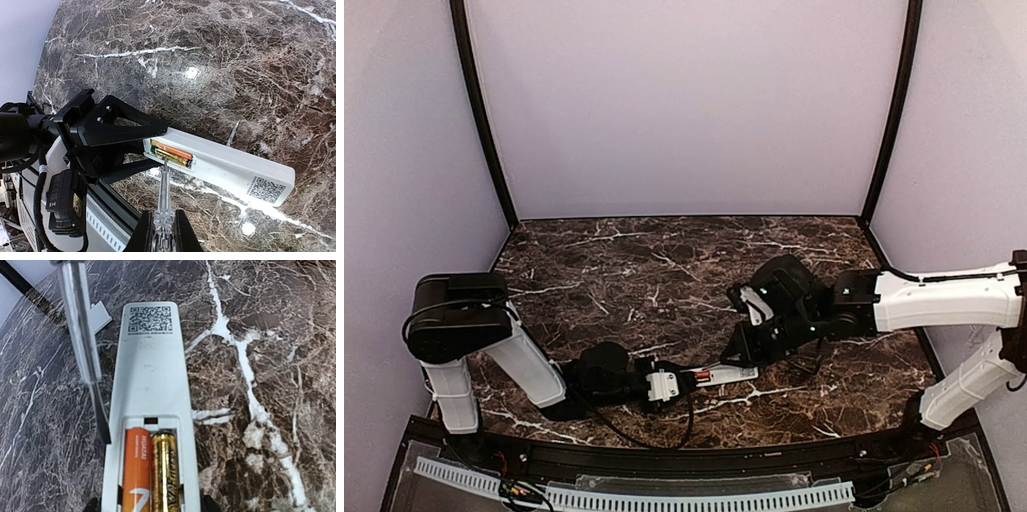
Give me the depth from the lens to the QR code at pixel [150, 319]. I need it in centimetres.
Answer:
14.9
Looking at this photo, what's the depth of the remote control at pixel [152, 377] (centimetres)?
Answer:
12.1
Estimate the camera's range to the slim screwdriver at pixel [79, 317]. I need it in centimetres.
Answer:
6.5
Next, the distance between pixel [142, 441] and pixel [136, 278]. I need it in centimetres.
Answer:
24.0
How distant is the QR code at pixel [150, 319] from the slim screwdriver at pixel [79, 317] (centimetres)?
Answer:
8.8
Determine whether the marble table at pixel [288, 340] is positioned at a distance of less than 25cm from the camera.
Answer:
Yes.
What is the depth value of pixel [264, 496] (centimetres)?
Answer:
10.7
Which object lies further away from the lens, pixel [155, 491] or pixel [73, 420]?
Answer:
pixel [73, 420]
